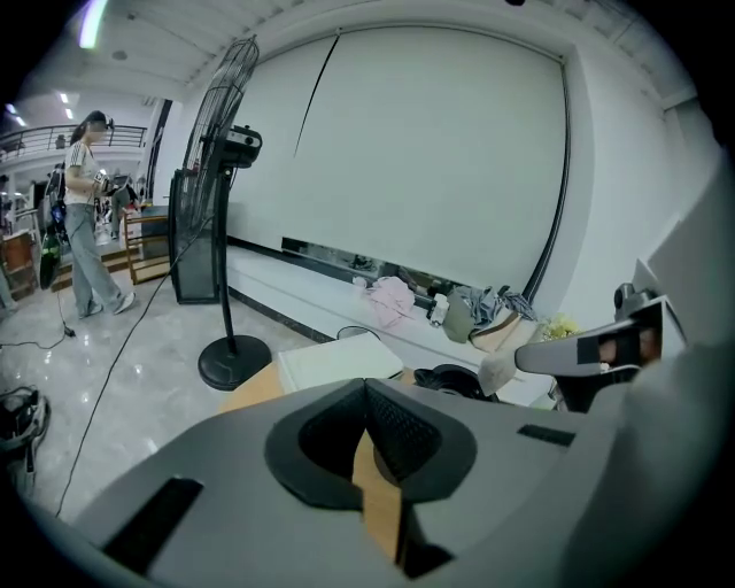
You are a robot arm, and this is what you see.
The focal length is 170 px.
I need to know which of the spot at pixel x=233, y=209 and the spot at pixel x=277, y=374 is farther from the camera.
A: the spot at pixel x=277, y=374 B: the spot at pixel x=233, y=209
Answer:
B: the spot at pixel x=233, y=209
What's the distance from my viewpoint to the spot at pixel x=489, y=272?
A: 81.9 cm B: 350.0 cm C: 723.6 cm D: 169.3 cm
Answer:
A: 81.9 cm
Are the camera and the spot at pixel x=307, y=271 separated by more than 300 cm?
A: No B: Yes
Answer:
A: No
Is the spot at pixel x=447, y=242 set back farther from the camera than the spot at pixel x=318, y=230?
A: No B: Yes
Answer:
A: No
How far away does the spot at pixel x=453, y=198 sit from the point where this was shot?
A: 288.0 cm B: 76.2 cm C: 560.1 cm D: 148.1 cm
Answer:
B: 76.2 cm
need distance the spot at pixel x=489, y=272 to the spot at pixel x=453, y=198
A: 86.9 cm B: 11.5 cm C: 44.3 cm D: 22.6 cm
Answer:
C: 44.3 cm
